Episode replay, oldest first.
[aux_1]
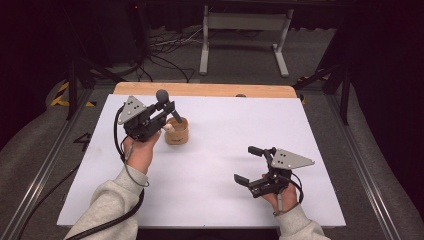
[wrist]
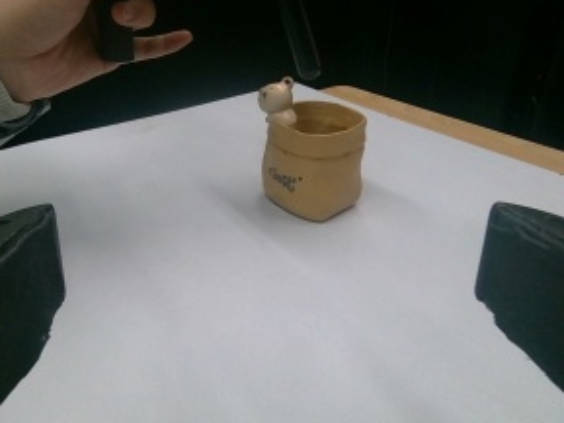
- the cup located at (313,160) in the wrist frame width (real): 7.8 centimetres
